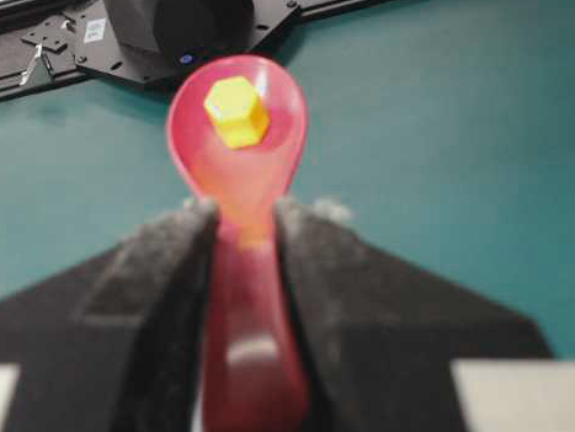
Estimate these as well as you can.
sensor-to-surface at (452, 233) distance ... 49.4 cm
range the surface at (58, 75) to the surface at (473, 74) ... 36.0 cm
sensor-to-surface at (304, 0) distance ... 74.4 cm
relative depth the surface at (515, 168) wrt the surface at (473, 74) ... -8.6 cm
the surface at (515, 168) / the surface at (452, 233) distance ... 7.2 cm
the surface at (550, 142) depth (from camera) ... 54.1 cm
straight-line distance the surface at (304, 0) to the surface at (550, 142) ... 30.0 cm
